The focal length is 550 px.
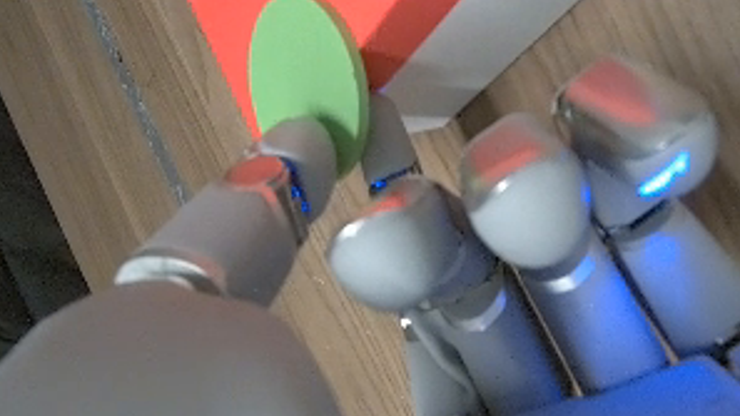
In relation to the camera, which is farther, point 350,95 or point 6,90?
point 6,90

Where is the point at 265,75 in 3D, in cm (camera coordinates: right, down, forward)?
(-2.7, -3.2, 16.3)

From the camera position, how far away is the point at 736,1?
140 millimetres

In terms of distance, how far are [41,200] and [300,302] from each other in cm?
43.0

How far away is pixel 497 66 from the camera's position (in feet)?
0.621

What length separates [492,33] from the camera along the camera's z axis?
0.549 ft

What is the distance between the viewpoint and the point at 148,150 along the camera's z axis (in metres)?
0.433

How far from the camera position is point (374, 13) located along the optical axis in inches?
5.49

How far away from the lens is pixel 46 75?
543 mm

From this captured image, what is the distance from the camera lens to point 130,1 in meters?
0.398

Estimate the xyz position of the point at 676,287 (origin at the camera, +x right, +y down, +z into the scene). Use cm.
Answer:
(5.0, 1.2, 8.3)

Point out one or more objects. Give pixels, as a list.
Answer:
- flat green coin [310, 66]

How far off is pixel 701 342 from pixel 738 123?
91 millimetres

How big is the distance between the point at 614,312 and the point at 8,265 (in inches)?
25.55

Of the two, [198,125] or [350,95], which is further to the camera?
[198,125]

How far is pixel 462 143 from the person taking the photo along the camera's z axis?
8.58 inches

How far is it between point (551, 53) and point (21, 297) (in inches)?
23.10

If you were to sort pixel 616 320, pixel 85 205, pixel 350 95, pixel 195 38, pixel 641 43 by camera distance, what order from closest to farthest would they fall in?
pixel 616 320
pixel 350 95
pixel 641 43
pixel 195 38
pixel 85 205
